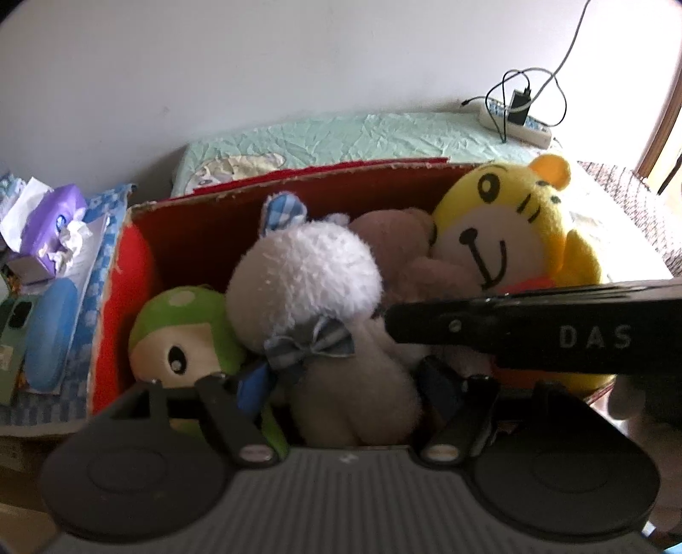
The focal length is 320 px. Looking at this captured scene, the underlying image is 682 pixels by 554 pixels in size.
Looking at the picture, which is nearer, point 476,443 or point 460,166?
point 476,443

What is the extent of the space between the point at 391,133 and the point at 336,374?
48.6cm

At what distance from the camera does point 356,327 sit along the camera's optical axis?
143 millimetres

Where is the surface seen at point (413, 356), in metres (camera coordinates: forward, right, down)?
(0.143, 0.029, 0.034)

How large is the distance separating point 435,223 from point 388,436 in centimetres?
13.8

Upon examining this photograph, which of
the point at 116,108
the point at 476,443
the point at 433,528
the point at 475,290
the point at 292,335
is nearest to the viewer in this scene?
the point at 433,528

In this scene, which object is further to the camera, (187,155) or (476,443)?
(187,155)

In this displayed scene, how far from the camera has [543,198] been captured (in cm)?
15.4

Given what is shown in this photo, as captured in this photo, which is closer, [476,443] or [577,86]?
[476,443]

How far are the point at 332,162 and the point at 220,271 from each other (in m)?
0.279

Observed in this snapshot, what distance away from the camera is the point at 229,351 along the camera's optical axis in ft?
0.457

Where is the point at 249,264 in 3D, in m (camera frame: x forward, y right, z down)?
(0.136, -0.046, -0.008)

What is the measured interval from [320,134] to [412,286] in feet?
1.377

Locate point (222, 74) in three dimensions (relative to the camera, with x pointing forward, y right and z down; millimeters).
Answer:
(424, -221, -360)

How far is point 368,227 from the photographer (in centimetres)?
18.7

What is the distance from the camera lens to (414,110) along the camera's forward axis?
1.895 ft

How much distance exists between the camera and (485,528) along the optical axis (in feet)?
0.120

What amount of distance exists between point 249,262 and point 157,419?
8.3cm

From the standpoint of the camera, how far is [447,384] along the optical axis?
10.9 cm

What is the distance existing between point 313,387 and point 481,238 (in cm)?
12.4

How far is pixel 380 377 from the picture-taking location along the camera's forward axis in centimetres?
13.7

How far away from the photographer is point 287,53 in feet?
1.415

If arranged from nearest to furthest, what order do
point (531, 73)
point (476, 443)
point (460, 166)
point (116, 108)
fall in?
point (476, 443) → point (460, 166) → point (116, 108) → point (531, 73)
